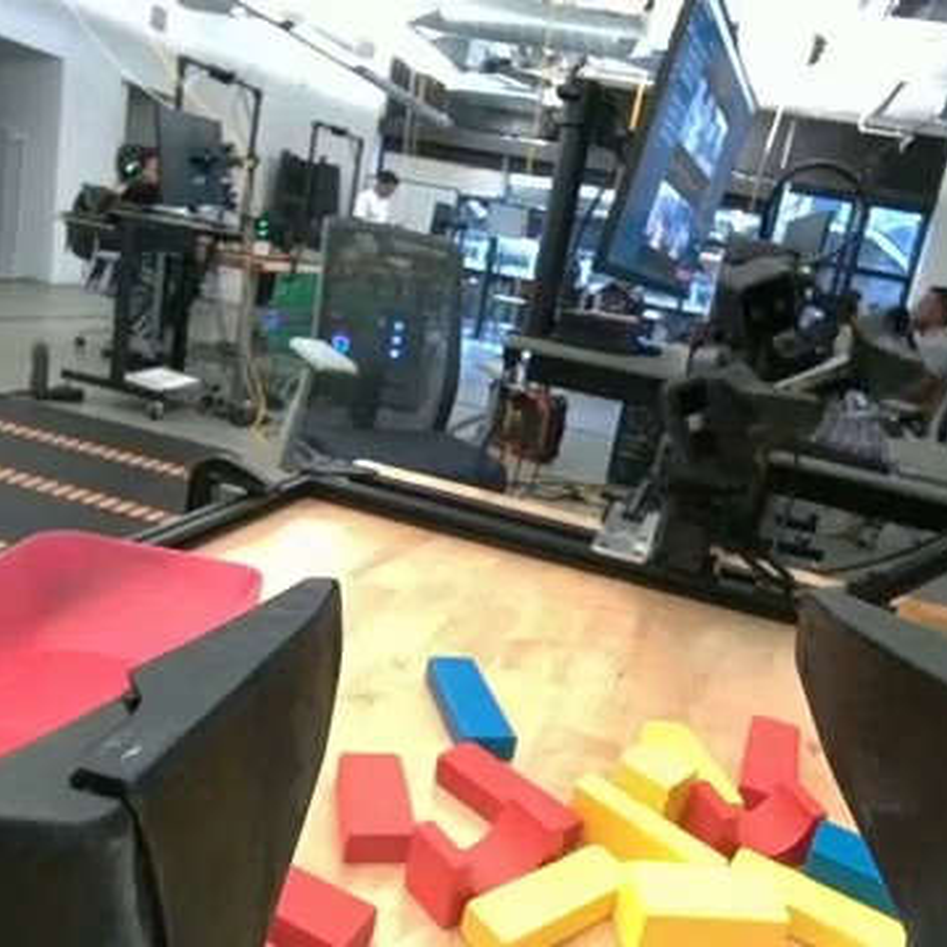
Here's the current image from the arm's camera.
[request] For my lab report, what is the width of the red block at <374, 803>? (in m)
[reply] 0.032 meters
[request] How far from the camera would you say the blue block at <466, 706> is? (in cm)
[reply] 47.9 centimeters
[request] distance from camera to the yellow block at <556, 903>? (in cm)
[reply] 34.2 centimeters
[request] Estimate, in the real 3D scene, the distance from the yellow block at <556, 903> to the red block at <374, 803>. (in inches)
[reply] 3.7 inches
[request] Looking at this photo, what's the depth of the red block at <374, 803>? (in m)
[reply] 0.384 meters
